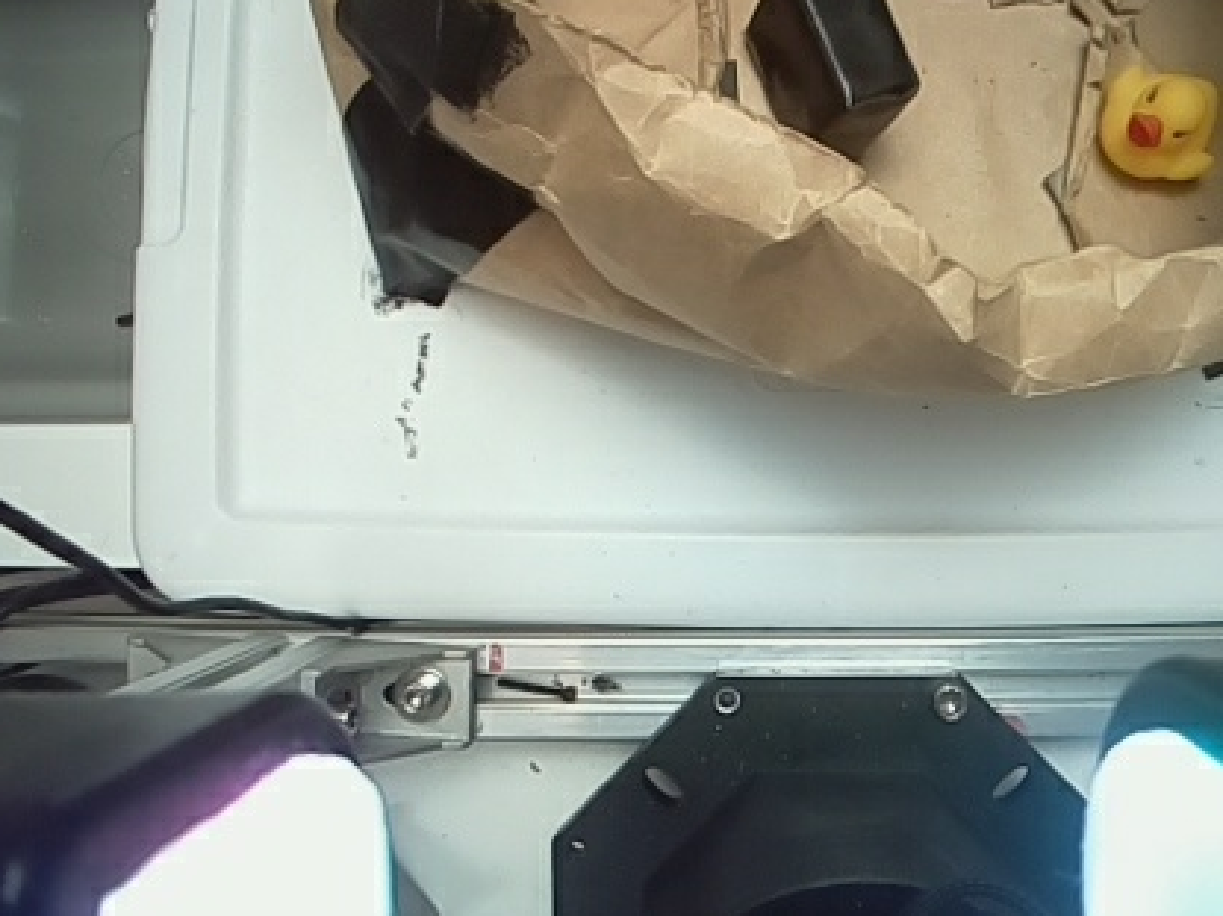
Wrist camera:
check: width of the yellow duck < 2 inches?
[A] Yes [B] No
A

